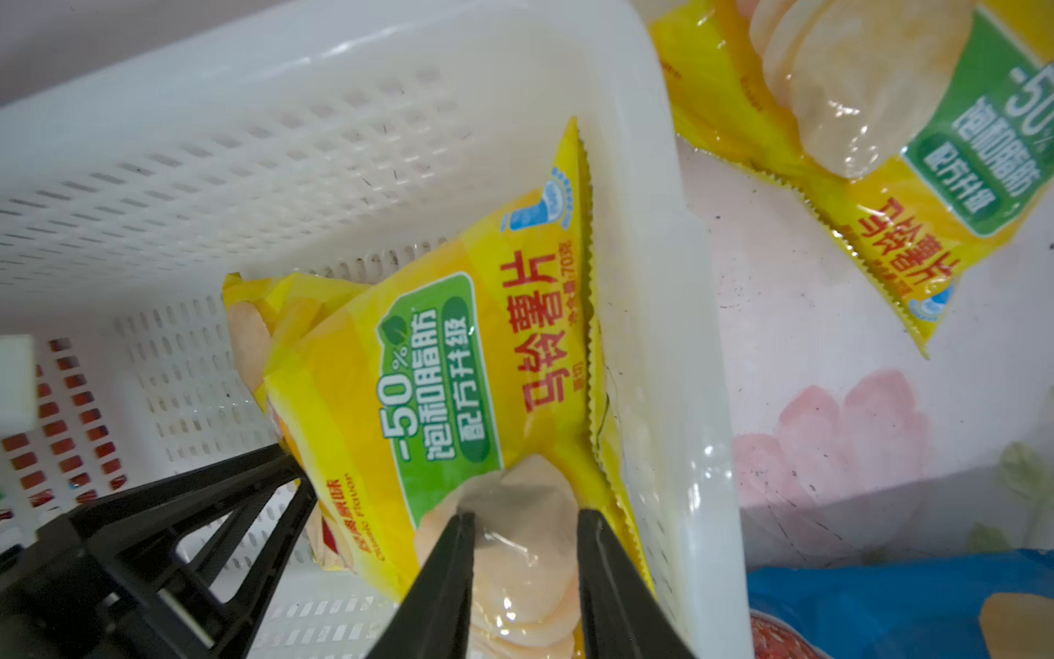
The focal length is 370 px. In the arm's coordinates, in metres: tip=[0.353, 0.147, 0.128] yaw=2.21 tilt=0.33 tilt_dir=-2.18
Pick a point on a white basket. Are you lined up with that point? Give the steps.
White basket: at (313, 138)
Where the gripper would land: (546, 389)
Gap right in the image ~ -0.071 m
Gap up in the image ~ 0.100 m
Image right, in the arm's axes = (cos(yaw), sin(yaw)) = (cos(2.21), sin(2.21)) = (-0.597, 0.803)
Image up, in the arm's axes = (-sin(yaw), cos(yaw)) = (-0.803, -0.597)
Move = gap right * image right + gap up * image up = -0.071 * (-0.597, 0.803) + 0.100 * (-0.803, -0.597) = (-0.038, -0.117) m
Goal = tip + move = (0.353, 0.147) + (-0.038, -0.117) = (0.315, 0.030) m
Length of the move = sqrt((-0.038)**2 + (-0.117)**2) = 0.123 m
Lined up (within 0.02 m)? 0.123 >= 0.02, so no
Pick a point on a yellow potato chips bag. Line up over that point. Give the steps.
Yellow potato chips bag: at (887, 106)
Where the gripper would land: (546, 389)
Gap right in the image ~ 0.106 m
Gap up in the image ~ 0.109 m
Image right, in the arm's axes = (cos(yaw), sin(yaw)) = (cos(2.21), sin(2.21)) = (-0.597, 0.803)
Image up, in the arm's axes = (-sin(yaw), cos(yaw)) = (-0.803, -0.597)
Move = gap right * image right + gap up * image up = 0.106 * (-0.597, 0.803) + 0.109 * (-0.803, -0.597) = (-0.151, 0.020) m
Goal = tip + move = (0.353, 0.147) + (-0.151, 0.020) = (0.202, 0.167) m
Length of the move = sqrt((-0.151)**2 + 0.020**2) = 0.152 m
Lined up before the move (within 0.02 m)? 0.152 >= 0.02, so no
